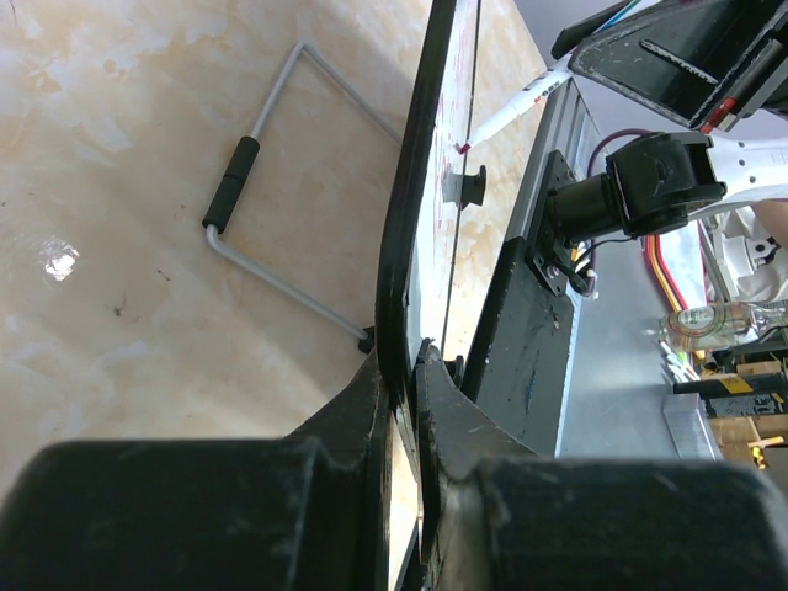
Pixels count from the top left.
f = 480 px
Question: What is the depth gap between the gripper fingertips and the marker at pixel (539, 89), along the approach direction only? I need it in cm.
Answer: The forward offset of the marker at pixel (539, 89) from the gripper's fingertips along the gripper's axis is 16 cm.

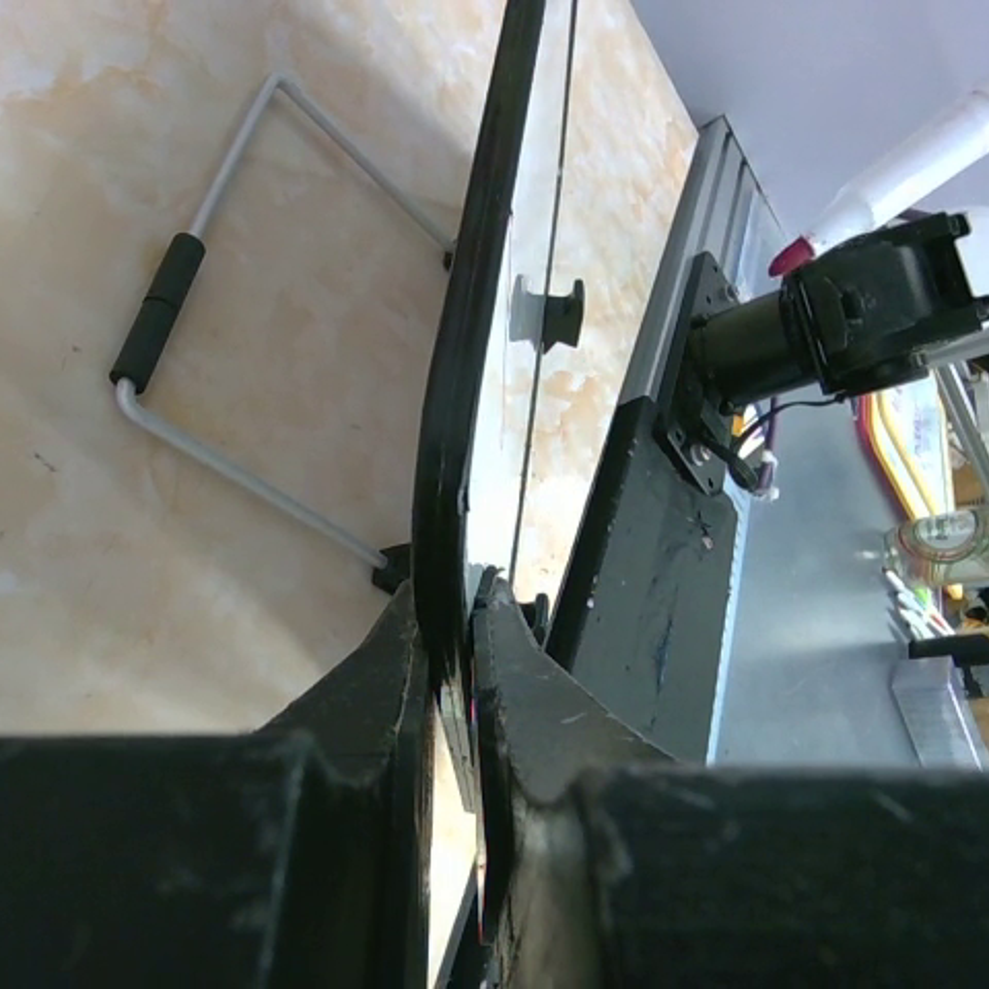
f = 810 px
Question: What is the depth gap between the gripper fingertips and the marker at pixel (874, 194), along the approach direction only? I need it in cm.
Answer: The forward offset of the marker at pixel (874, 194) from the gripper's fingertips along the gripper's axis is 31 cm.

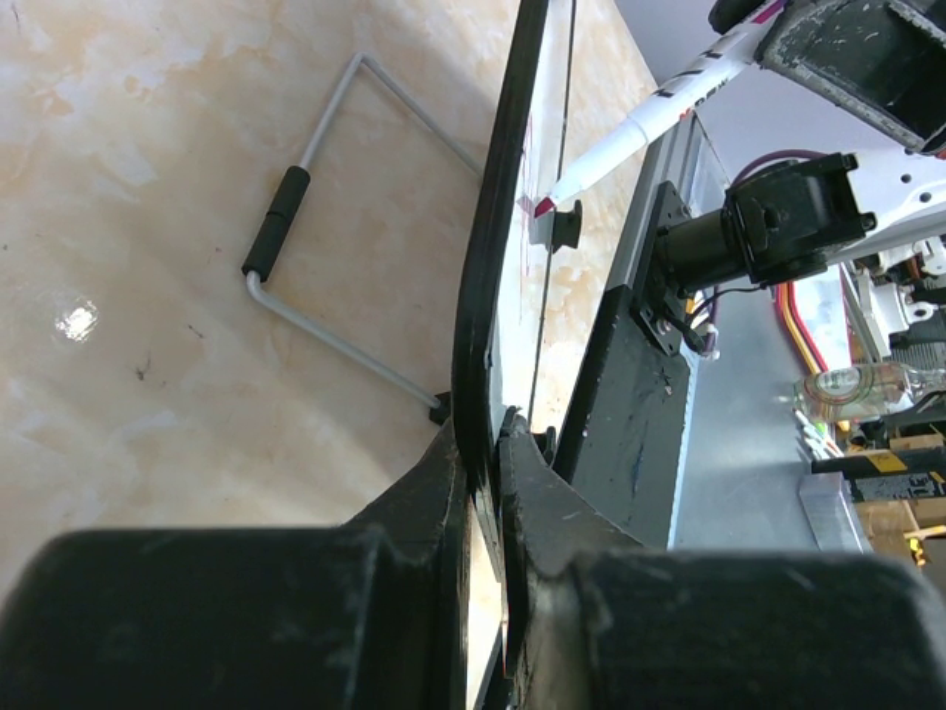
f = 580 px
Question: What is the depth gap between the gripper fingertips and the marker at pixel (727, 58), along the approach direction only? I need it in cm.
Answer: The forward offset of the marker at pixel (727, 58) from the gripper's fingertips along the gripper's axis is 7 cm.

